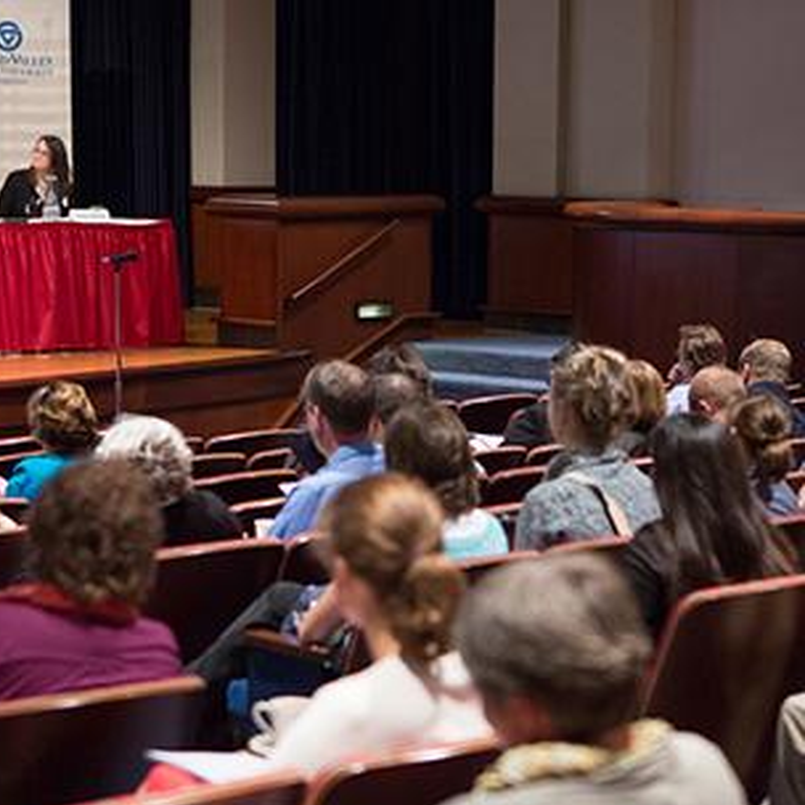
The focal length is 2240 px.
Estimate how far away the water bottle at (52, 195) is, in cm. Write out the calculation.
Opposite edges: (56, 177), (51, 219)
Physical size ≈ 22.1 cm
Size in pixels = √((56 - 51)² + (219 - 177)²) = 42 px
Depth = focal length · physical size / size in pixels = 2240 · 22.1 / 42 = 1178.7 cm
